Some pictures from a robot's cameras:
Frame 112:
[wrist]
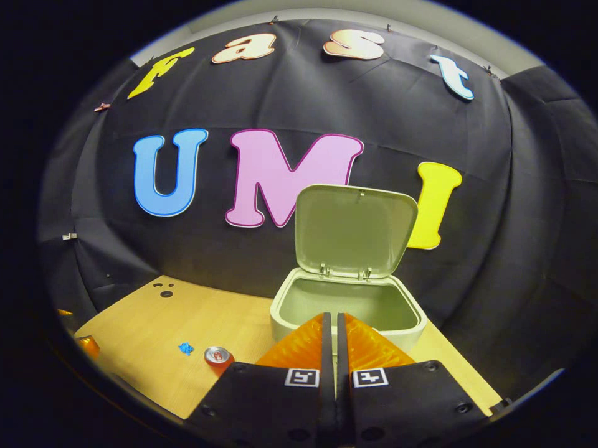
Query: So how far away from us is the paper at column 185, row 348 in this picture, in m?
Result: The z-distance from the camera to the paper at column 185, row 348 is 0.369 m.
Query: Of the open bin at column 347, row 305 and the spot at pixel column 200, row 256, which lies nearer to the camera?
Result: Of the open bin at column 347, row 305 and the spot at pixel column 200, row 256, the lower depth value goes to the open bin at column 347, row 305.
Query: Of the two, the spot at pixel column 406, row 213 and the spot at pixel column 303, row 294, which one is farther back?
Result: Given the spot at pixel column 406, row 213 and the spot at pixel column 303, row 294, the farther one from the lens is the spot at pixel column 303, row 294.
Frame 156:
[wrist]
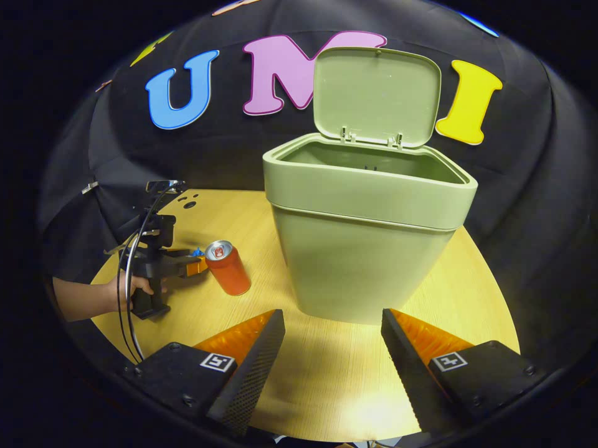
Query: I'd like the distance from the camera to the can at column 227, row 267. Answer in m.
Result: In this image, the depth of the can at column 227, row 267 is roughly 0.319 m.
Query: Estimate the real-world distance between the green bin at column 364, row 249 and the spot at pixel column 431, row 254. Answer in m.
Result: The distance from the green bin at column 364, row 249 to the spot at pixel column 431, row 254 is 0.066 m.
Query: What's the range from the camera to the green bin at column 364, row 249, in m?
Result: Seen from the camera, the green bin at column 364, row 249 lies at a depth of 0.176 m.
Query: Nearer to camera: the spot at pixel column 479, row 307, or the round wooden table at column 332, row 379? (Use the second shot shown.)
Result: Of the round wooden table at column 332, row 379 and the spot at pixel column 479, row 307, the one nearer the lens is the round wooden table at column 332, row 379.
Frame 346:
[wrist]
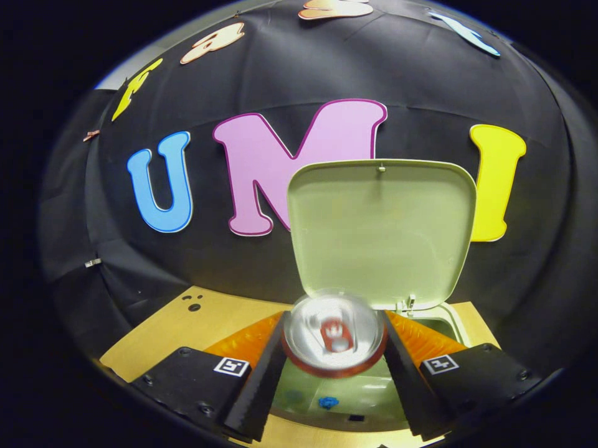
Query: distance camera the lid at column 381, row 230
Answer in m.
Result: The camera sees the lid at column 381, row 230 at a depth of 0.178 m.
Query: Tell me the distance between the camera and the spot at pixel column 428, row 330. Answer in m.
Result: The spot at pixel column 428, row 330 lies at roughly 0.085 m from the camera.
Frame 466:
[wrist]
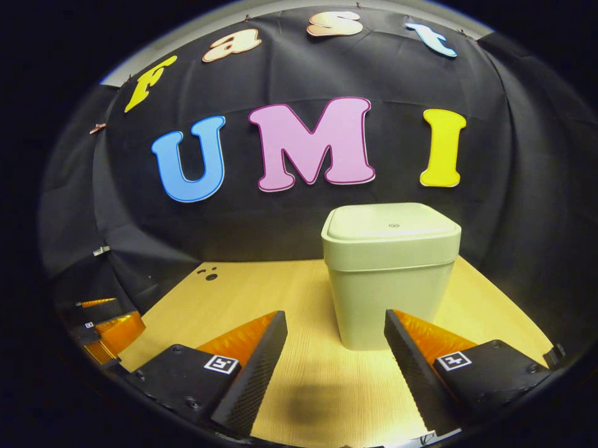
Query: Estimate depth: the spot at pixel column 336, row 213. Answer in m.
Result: Seen from the camera, the spot at pixel column 336, row 213 lies at a depth of 0.363 m.
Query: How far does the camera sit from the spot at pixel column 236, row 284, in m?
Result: The depth of the spot at pixel column 236, row 284 is 0.677 m.
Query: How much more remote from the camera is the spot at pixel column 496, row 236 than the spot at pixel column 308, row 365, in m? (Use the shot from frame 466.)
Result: Relative to the spot at pixel column 308, row 365, the spot at pixel column 496, row 236 is further back by 0.205 m.
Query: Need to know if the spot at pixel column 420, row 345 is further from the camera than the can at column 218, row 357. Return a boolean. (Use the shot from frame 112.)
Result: true
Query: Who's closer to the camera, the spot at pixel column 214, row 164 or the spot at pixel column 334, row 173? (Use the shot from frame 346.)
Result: The nearer to the camera, of the spot at pixel column 214, row 164 and the spot at pixel column 334, row 173, is the spot at pixel column 334, row 173.
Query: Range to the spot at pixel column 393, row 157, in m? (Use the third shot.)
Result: Looking through the camera, the spot at pixel column 393, row 157 is about 0.295 m away.
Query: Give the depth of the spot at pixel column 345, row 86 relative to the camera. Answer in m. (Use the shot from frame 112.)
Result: Looking through the camera, the spot at pixel column 345, row 86 is about 0.405 m away.
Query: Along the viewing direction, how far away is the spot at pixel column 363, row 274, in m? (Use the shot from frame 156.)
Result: The spot at pixel column 363, row 274 is at a depth of 0.199 m.
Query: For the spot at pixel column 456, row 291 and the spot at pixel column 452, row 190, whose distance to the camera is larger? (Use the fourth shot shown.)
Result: Of the pair the spot at pixel column 456, row 291 and the spot at pixel column 452, row 190, the one farther out is the spot at pixel column 452, row 190.
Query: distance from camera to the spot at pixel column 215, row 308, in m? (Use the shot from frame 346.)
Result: The estimated depth of the spot at pixel column 215, row 308 from the camera is 0.640 m.
